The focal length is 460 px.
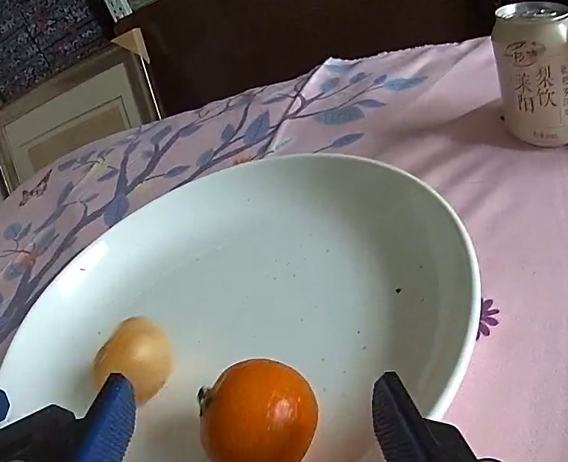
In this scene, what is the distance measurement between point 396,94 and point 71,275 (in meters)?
0.316

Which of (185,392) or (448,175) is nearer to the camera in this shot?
(185,392)

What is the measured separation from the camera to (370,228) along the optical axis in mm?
252

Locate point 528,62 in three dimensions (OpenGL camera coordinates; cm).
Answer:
(15.3, 10.7, -24.6)

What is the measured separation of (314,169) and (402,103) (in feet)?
0.493

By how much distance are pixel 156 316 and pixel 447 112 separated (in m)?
0.271

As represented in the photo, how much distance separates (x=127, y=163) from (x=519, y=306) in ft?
1.425

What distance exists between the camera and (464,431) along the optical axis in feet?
0.505

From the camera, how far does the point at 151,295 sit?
27.9 centimetres

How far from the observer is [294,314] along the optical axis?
22.9 centimetres

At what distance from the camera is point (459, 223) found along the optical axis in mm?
196

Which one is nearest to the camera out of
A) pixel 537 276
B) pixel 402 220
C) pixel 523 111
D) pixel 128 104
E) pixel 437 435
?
pixel 437 435

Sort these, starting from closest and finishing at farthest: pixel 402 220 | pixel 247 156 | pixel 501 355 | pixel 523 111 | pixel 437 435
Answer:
pixel 437 435, pixel 501 355, pixel 402 220, pixel 523 111, pixel 247 156

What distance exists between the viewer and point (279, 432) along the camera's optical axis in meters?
0.140

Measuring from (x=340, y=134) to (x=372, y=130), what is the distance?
0.090ft

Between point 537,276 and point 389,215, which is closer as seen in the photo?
point 537,276

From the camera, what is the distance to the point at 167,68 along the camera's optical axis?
1.125 m

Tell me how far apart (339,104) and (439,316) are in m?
0.285

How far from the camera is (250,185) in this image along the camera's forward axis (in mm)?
308

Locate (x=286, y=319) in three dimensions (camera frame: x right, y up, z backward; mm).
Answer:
(1, -44, -228)

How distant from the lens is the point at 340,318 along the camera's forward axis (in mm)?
217

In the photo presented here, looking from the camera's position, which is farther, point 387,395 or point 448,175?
point 448,175

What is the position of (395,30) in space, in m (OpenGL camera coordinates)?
(0.259, 0.462, -0.966)
